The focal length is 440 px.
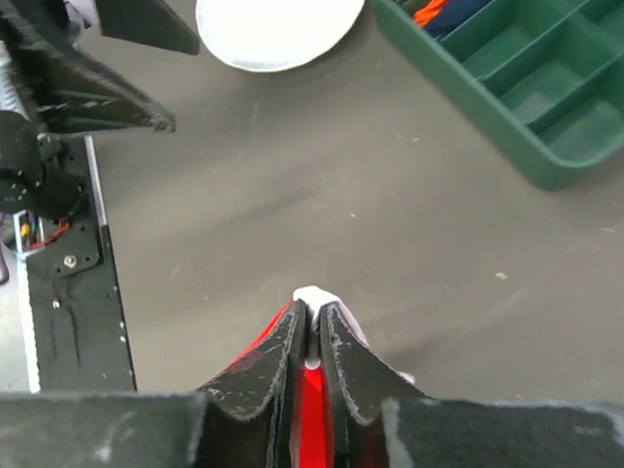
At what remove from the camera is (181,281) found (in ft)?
1.641

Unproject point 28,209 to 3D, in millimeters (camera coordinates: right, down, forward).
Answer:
(-312, -27, 494)

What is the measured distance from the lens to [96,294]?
1.704 ft

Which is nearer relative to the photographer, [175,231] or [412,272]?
[412,272]

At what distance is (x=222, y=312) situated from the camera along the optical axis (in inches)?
18.85

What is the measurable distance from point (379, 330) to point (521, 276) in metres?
0.146

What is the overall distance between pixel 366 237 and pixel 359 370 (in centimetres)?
37.9

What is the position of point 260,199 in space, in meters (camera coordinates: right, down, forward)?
(-0.058, -0.039, 0.503)

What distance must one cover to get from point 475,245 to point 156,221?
360mm

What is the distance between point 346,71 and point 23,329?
490 mm

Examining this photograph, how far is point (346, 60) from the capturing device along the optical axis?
1.711ft

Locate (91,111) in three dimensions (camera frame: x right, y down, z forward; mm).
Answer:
(-141, -79, 289)

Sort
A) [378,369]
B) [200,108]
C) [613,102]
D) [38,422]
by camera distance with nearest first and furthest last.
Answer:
1. [38,422]
2. [378,369]
3. [613,102]
4. [200,108]

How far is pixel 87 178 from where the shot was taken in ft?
1.826

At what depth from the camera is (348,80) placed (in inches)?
20.27

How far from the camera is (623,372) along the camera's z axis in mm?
375

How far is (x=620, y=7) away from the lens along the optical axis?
0.448 m

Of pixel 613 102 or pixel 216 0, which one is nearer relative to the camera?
pixel 613 102

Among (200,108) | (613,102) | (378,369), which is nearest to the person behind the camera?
(378,369)

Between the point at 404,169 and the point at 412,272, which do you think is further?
the point at 404,169

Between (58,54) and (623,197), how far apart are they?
18.62 inches

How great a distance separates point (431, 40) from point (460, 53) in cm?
6.9

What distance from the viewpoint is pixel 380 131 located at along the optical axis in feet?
1.604
